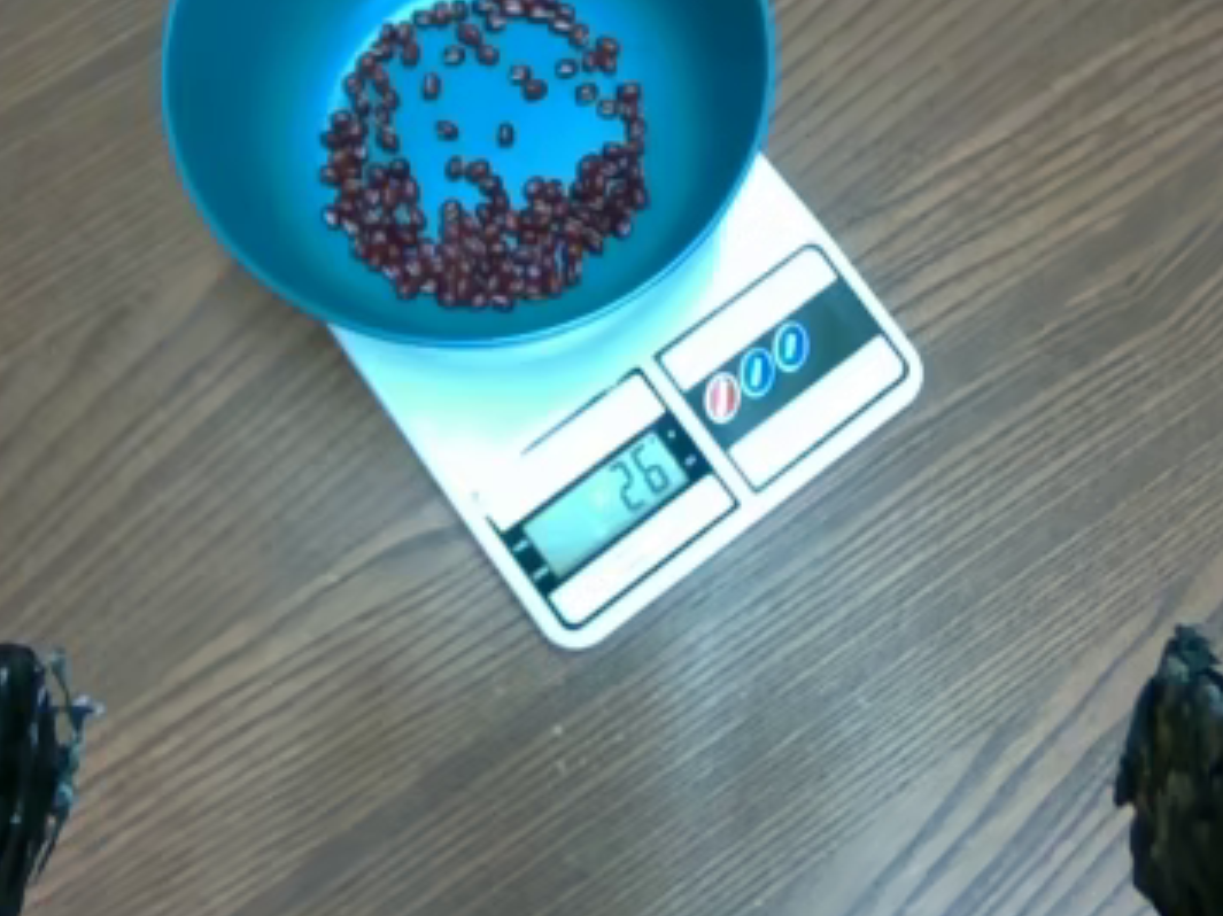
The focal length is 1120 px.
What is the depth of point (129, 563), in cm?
36.8
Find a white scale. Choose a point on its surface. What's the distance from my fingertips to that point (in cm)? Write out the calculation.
Where the fingertips would meet: pixel (596, 712), depth ~ 9.5 cm
White scale: pixel (614, 439), depth ~ 36.0 cm
Forward = object depth - fingertip depth = 36.0 - 9.5 = 26.5 cm
Right of the fingertips ~ 0.3 cm
Down from the fingertips ~ 0.6 cm
Straight-line distance = sqrt(forward**2 + right**2 + down**2) = sqrt(26.5**2 + 0.3**2 + 0.6**2) = 26.5 cm
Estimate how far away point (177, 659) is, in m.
0.36
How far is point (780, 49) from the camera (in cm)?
41.8
